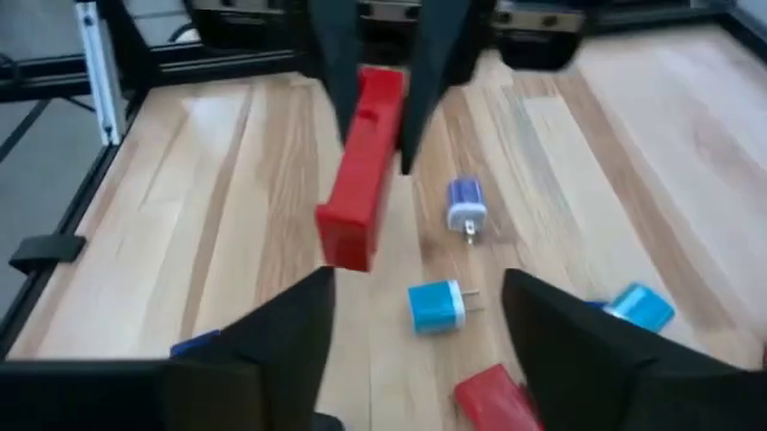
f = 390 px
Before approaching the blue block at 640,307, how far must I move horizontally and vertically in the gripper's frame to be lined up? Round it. 14 centimeters to the right, 8 centimeters down
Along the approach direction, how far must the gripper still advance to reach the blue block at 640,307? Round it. about 10 centimeters
